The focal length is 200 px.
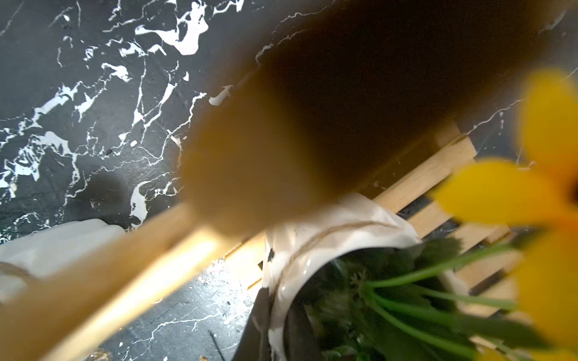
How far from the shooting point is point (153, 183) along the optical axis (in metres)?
0.174

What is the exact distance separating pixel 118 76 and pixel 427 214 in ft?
0.890

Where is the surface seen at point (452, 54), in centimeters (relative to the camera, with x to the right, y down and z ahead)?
(14.1, -9.8, 16.5)

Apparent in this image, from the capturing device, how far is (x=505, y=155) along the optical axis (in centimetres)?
17.8

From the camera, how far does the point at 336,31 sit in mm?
161

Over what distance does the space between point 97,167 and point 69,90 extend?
2.36 inches

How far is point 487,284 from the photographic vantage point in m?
0.179

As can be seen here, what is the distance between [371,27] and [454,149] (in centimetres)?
11.1

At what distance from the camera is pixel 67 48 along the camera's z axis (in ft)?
0.516

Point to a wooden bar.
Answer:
(109,281)

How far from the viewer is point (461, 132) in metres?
0.157

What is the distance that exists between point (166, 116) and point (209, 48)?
0.062 m

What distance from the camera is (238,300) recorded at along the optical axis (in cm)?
19.1

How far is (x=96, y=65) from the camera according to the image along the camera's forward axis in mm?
160

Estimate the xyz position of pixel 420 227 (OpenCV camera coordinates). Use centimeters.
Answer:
(11.6, 3.4, 16.7)
